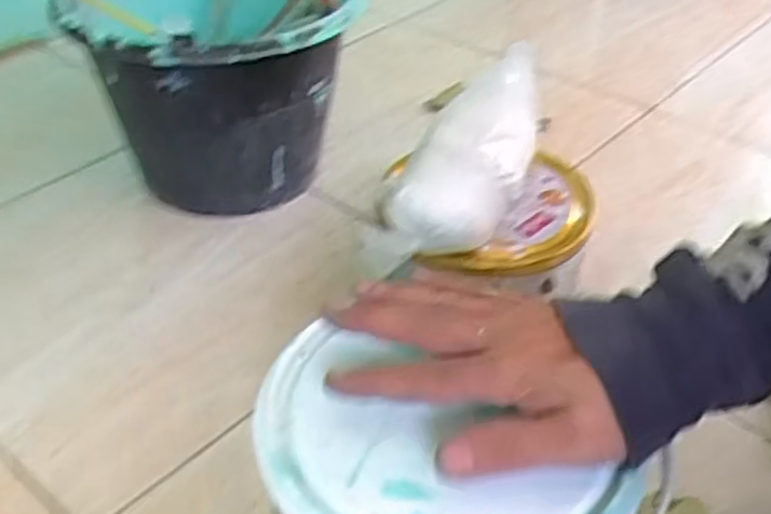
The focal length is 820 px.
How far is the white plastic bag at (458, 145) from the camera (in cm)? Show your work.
Edges: (529, 45), (373, 269)
Actual size ≈ 22.2 cm
Size in pixels = √((529 − 373)² + (269 − 45)²) = 273 px
Depth = focal length × actual size / size in pixels = 820 × 22.2 / 273 = 66.7 cm
